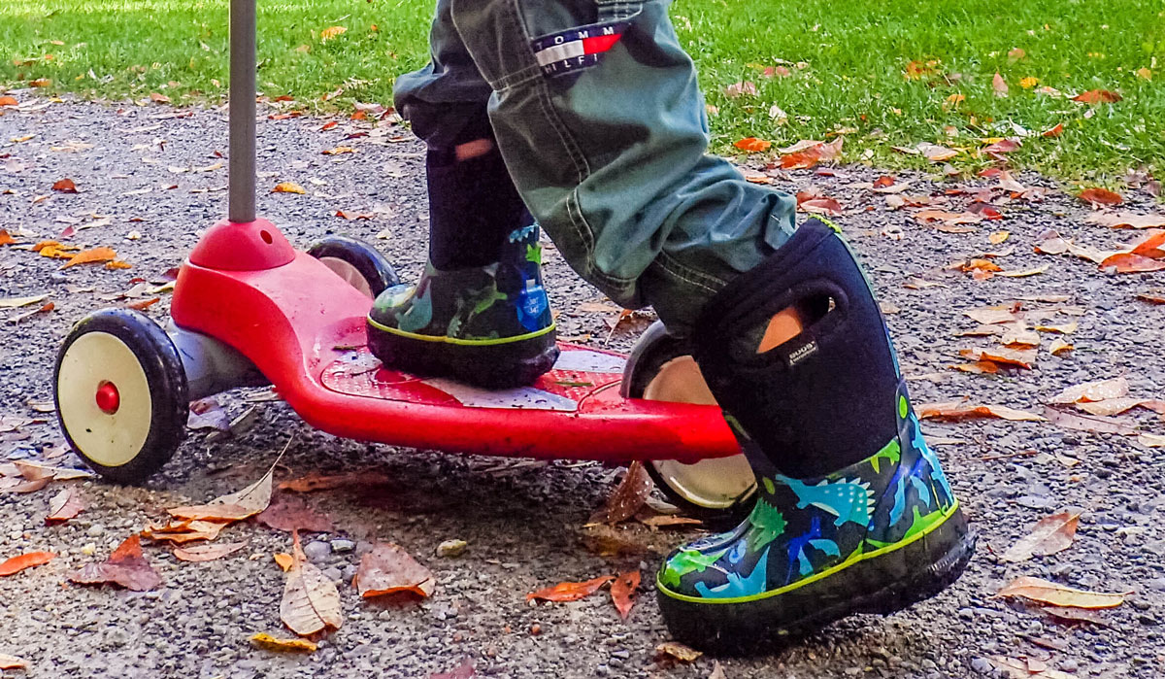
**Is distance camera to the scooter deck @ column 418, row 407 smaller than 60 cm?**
no

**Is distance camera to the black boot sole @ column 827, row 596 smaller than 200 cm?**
yes

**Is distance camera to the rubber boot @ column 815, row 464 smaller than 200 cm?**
yes

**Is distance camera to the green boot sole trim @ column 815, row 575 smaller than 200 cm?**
yes

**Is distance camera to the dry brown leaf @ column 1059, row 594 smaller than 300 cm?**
yes

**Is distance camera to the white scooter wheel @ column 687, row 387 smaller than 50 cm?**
no

